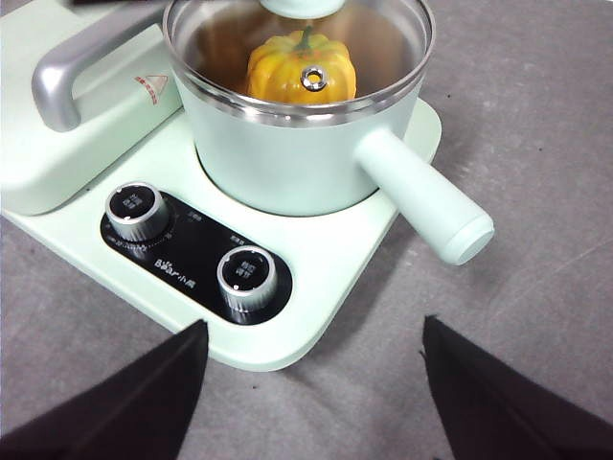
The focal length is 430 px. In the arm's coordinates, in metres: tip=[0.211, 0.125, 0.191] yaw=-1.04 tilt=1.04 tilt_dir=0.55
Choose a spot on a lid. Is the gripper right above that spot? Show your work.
Lid: pixel (316, 43)
Where the gripper would land: (320, 458)
Gap right in the picture ≈ -0.001 m
Gap up in the picture ≈ 0.243 m
Picture right, in the arm's axes = (cos(yaw), sin(yaw)) = (cos(-1.04), sin(-1.04)) = (0.506, -0.862)
Picture up, in the arm's axes = (-sin(yaw), cos(yaw)) = (0.862, 0.506)
Move = gap right * picture right + gap up * picture up = -0.001 * (0.506, -0.862) + 0.243 * (0.862, 0.506) = (0.209, 0.124) m
Goal = tip + move = (0.211, 0.125) + (0.209, 0.124) = (0.420, 0.249) m
Length of the move = sqrt(0.209^2 + 0.124^2) = 0.243 m
Lined up (within 0.02 m)? 0.243 >= 0.02, so no
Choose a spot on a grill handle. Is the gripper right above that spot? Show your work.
Grill handle: pixel (72, 78)
Where the gripper would land: (320, 458)
Gap right in the picture ≈ -0.150 m
Gap up in the picture ≈ 0.182 m
Picture right, in the arm's axes = (cos(yaw), sin(yaw)) = (cos(-1.04), sin(-1.04)) = (0.506, -0.862)
Picture up, in the arm's axes = (-sin(yaw), cos(yaw)) = (0.862, 0.506)
Move = gap right * picture right + gap up * picture up = -0.150 * (0.506, -0.862) + 0.182 * (0.862, 0.506) = (0.081, 0.221) m
Goal = tip + move = (0.211, 0.125) + (0.081, 0.221) = (0.292, 0.346) m
Length of the move = sqrt(0.081^2 + 0.221^2) = 0.235 m
Lined up (within 0.02 m)? 0.235 >= 0.02, so no
